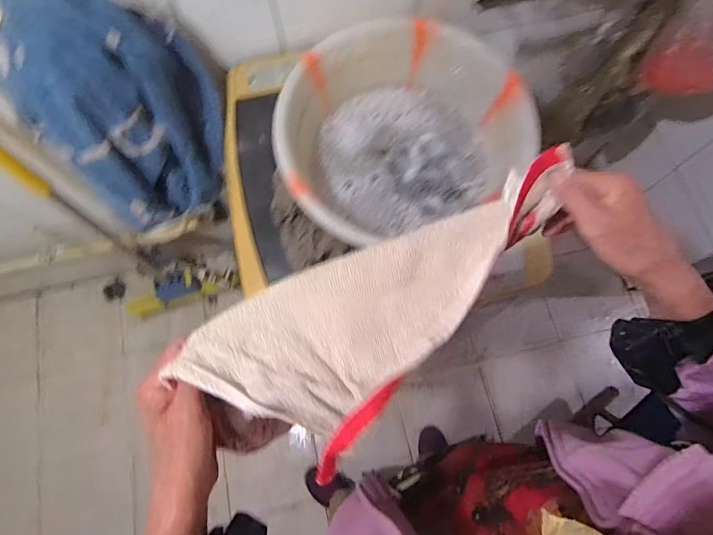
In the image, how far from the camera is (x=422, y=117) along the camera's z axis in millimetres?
674

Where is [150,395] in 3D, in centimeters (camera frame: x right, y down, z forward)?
(-15.0, 9.3, 30.7)

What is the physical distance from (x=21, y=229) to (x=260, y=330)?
1428 mm

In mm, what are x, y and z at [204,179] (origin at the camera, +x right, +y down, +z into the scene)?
(-258, -149, 720)

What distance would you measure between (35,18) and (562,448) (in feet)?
2.335

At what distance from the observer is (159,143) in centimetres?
63.9

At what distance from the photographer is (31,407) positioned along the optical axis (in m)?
1.314

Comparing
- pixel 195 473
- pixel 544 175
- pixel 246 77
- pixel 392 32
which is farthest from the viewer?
pixel 246 77

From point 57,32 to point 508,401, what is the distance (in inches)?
53.17

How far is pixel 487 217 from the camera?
35.7 cm

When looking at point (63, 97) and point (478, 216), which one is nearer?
point (478, 216)

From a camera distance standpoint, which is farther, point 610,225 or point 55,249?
point 55,249

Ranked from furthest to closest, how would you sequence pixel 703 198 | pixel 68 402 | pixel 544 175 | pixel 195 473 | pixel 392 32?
pixel 68 402
pixel 703 198
pixel 392 32
pixel 544 175
pixel 195 473

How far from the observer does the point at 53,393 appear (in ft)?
4.327

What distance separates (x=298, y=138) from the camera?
610 millimetres

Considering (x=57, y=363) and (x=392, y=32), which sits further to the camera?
(x=57, y=363)

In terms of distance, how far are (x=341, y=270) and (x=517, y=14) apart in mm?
719

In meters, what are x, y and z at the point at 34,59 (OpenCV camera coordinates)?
(-0.388, -0.250, 0.511)

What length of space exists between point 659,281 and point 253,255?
1.699ft

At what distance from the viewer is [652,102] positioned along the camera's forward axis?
3.576 ft

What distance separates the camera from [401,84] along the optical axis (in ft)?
2.277

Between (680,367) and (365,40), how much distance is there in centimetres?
58.3

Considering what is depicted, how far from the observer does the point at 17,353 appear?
135.2 centimetres
